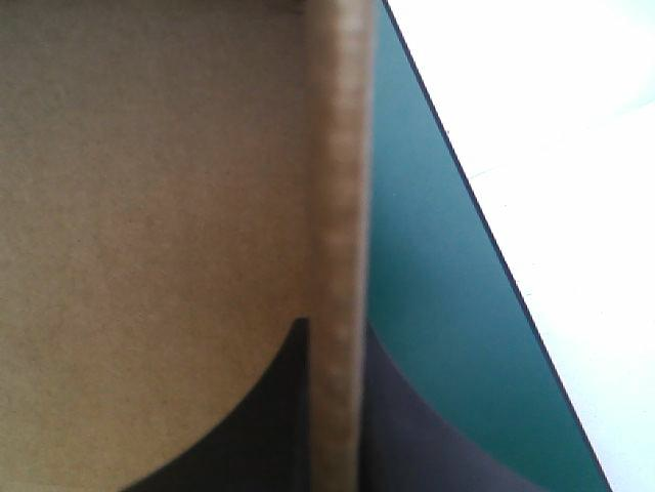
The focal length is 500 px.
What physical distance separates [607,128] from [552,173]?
0.046m

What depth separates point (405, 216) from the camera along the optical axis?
252 millimetres

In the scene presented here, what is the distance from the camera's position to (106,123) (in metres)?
0.182

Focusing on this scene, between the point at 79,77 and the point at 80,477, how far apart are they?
0.157 m

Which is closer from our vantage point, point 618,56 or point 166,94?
point 166,94

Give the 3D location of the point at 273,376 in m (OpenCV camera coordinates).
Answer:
(-0.009, 0.028, 0.091)

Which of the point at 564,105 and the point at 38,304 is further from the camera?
the point at 564,105

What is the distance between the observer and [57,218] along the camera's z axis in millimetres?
188

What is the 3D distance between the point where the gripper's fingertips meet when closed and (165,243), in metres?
0.094

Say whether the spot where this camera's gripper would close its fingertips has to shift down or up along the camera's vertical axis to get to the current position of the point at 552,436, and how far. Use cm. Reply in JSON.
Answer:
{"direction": "down", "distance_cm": 7.4}

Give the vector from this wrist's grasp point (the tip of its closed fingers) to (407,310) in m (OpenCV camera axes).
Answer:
(0.040, 0.012, 0.131)

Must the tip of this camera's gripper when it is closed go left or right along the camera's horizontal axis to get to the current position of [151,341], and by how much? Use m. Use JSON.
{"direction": "left", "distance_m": 0.069}

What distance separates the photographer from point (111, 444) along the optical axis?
204 millimetres

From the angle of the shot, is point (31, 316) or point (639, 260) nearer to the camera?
point (31, 316)

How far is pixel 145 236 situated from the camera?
0.621 feet

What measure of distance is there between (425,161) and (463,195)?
0.083 feet

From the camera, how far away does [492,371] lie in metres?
0.253

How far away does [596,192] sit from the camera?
0.339 metres

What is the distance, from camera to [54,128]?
18.2 centimetres

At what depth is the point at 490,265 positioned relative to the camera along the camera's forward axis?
0.252 metres

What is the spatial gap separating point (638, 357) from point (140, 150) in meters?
0.333

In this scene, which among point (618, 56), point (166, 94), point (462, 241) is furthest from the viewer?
point (618, 56)

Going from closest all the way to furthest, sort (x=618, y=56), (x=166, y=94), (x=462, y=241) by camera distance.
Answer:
(x=166, y=94) < (x=462, y=241) < (x=618, y=56)

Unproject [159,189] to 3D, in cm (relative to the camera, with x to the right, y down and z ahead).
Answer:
(-6.1, -1.2, 18.6)

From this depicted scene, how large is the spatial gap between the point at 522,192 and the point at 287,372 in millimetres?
288

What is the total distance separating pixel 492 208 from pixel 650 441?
18.8cm

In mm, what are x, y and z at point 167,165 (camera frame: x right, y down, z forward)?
(-58, -21, 185)
